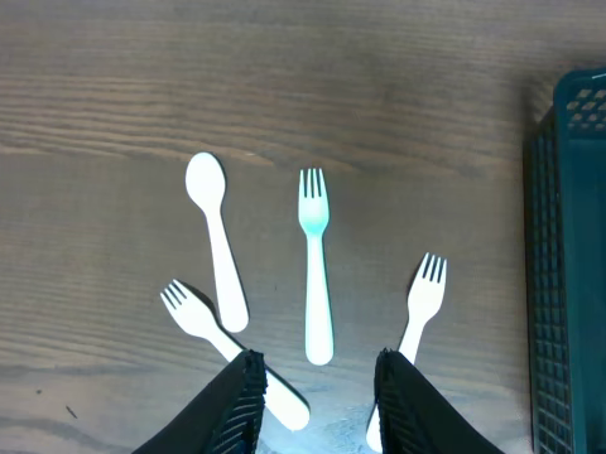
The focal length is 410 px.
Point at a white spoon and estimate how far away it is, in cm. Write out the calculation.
Location: (203, 172)
Edge pixels: (198, 153), (242, 329)
Size in the image = √((242 - 198)² + (329 - 153)²) = 181 px
Real size ≈ 16.0 cm
Distance from the camera = focal length × real size / size in the image = 410 × 16.0 / 181 = 36.2 cm
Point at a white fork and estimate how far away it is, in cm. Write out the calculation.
Location: (313, 197)
Edge pixels: (312, 169), (318, 364)
Size in the image = √((318 - 312)² + (364 - 169)²) = 195 px
Real size ≈ 16.3 cm
Distance from the camera = focal length × real size / size in the image = 410 × 16.3 / 195 = 34.3 cm
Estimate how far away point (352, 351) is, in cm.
33.2
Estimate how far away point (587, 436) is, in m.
0.309
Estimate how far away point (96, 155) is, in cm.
37.6
